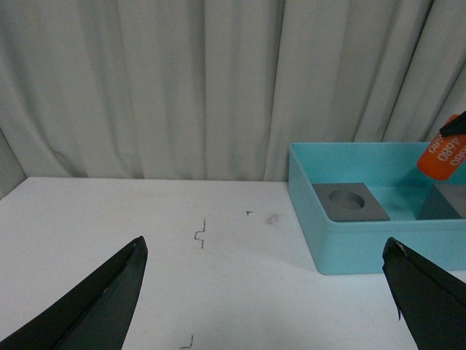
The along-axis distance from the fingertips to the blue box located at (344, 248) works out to 20.2 centimeters.
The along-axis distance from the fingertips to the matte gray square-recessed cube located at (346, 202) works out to 28.1 centimeters.
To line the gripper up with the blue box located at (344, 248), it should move 13.5 centimeters to the right and 19.5 centimeters down.
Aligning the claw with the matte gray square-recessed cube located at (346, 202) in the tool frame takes 16.2 centimeters to the right and 17.8 centimeters down.
